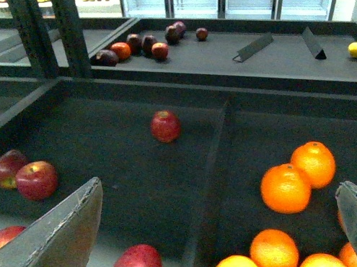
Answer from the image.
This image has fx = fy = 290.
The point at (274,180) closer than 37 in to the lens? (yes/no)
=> Yes
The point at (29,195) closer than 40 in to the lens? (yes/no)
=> Yes
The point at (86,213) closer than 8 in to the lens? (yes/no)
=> Yes
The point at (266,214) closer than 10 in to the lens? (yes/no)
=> No
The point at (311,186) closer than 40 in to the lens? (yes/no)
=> Yes
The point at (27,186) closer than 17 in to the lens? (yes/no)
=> No
